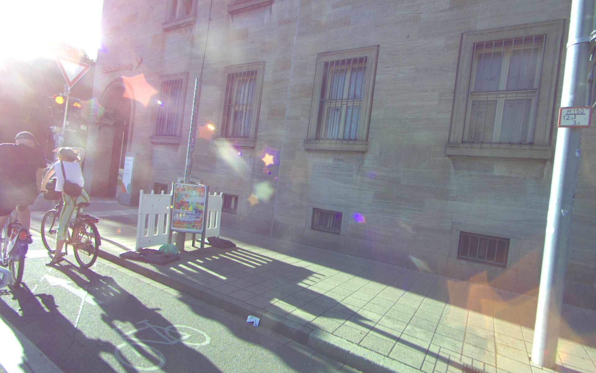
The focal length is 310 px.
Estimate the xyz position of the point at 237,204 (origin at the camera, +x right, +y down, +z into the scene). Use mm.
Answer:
(-1869, 275, 9282)

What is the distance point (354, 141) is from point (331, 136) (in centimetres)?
95

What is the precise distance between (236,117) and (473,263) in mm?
7328

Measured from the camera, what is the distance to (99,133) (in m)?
13.6

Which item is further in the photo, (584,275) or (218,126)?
(218,126)

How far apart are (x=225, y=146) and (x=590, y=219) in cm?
848

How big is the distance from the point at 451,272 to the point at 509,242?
45.1 inches

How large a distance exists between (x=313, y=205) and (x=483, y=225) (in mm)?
3712

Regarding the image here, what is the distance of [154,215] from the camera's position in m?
5.46

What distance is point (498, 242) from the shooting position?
5.84 metres

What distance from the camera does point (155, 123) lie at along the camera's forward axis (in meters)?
11.3

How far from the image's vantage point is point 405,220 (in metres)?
6.61

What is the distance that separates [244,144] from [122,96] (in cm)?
843

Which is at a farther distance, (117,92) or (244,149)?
(117,92)

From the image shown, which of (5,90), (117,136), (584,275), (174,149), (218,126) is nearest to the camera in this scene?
(584,275)

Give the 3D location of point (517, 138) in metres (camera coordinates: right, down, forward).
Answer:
(4.21, -1.04, 5.93)

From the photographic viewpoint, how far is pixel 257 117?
886 cm

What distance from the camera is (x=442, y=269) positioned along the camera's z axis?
6.13 metres

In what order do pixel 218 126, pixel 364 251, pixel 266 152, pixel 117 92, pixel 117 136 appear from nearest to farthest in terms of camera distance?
pixel 364 251, pixel 266 152, pixel 218 126, pixel 117 92, pixel 117 136

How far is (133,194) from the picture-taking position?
11.4 m

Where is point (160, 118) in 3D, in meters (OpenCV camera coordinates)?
(-5.13, -2.72, 11.33)

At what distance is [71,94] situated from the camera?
38.6 metres

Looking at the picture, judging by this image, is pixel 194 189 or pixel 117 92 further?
pixel 117 92
